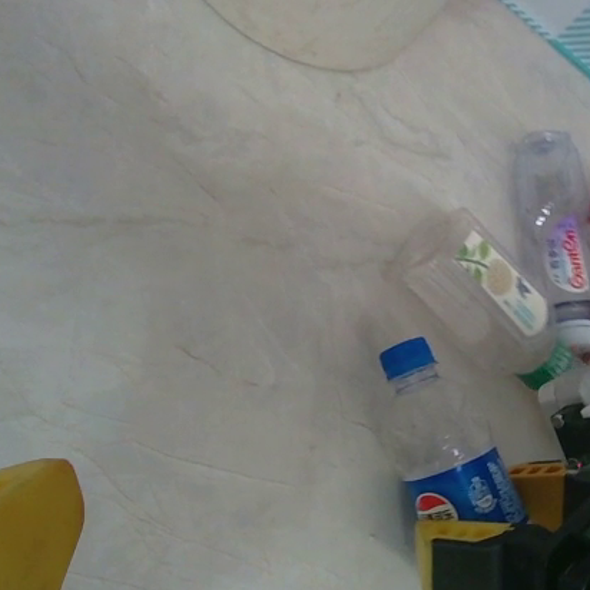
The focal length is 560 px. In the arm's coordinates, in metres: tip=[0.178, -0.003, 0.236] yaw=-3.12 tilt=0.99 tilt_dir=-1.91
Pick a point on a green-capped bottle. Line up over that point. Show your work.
Green-capped bottle: pixel (480, 291)
Spot straight below the gripper: (143, 525)
Error right in the image ≈ 0.170 m
Error up in the image ≈ 0.132 m
Image right, in the arm's axes = (cos(yaw), sin(yaw)) = (cos(-3.12), sin(-3.12)) = (-1.000, -0.022)
Image up, in the arm's axes = (-sin(yaw), cos(yaw)) = (0.022, -1.000)
Move = error right × image right + error up × image up = 0.170 × (-1.000, -0.022) + 0.132 × (0.022, -1.000) = (-0.167, -0.136) m
Goal = tip + move = (0.178, -0.003) + (-0.167, -0.136) = (0.011, -0.139) m
Length of the move = √((-0.167)² + (-0.136)²) = 0.215 m
Lined up before the move (within 0.02 m)? 0.215 ≥ 0.02, so no
